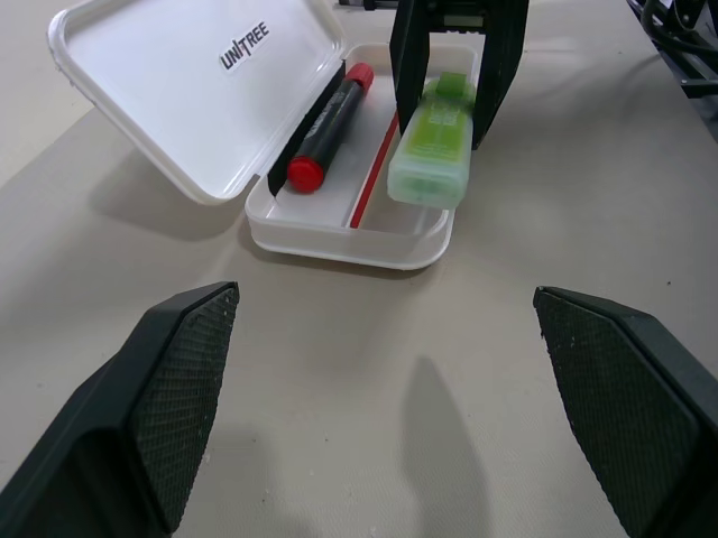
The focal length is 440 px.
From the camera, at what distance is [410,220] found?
0.203 metres

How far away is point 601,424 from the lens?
7.6cm

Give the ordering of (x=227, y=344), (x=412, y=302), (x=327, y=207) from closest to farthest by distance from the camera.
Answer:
(x=227, y=344)
(x=412, y=302)
(x=327, y=207)

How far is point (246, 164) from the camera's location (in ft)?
0.690

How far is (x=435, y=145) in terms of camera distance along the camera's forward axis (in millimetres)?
155

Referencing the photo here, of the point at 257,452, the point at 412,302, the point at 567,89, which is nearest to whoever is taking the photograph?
the point at 257,452

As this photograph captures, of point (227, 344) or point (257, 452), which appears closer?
point (227, 344)

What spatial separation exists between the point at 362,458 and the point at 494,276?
0.088 meters

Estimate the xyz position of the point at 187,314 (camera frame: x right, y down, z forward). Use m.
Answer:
(-0.030, 0.008, 0.077)

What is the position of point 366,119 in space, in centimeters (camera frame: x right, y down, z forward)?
(0.4, -9.2, 26.8)

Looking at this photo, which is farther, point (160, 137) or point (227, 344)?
point (160, 137)

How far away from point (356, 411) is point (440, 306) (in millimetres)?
53

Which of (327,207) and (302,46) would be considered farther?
(302,46)

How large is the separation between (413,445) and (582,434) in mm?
64

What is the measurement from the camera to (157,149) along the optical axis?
0.560ft

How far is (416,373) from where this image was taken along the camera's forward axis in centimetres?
15.3

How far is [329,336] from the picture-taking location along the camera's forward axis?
0.166 m

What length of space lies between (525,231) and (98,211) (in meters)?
0.219

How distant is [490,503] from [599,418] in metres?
0.060

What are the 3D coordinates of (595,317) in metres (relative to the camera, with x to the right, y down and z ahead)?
(0.043, 0.009, 0.079)

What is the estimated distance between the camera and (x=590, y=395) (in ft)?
0.261

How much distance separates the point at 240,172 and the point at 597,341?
170mm

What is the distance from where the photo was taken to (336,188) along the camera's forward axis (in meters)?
0.225
